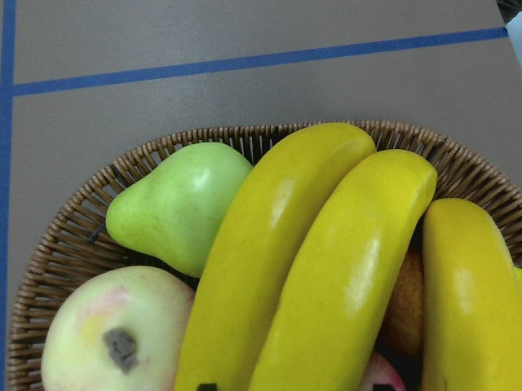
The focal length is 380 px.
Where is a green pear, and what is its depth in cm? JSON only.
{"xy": [165, 217], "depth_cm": 18.4}
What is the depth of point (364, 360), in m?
0.138
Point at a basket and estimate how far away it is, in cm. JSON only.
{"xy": [75, 252], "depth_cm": 22.6}
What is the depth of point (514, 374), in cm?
13.6
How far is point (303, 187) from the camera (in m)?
0.161
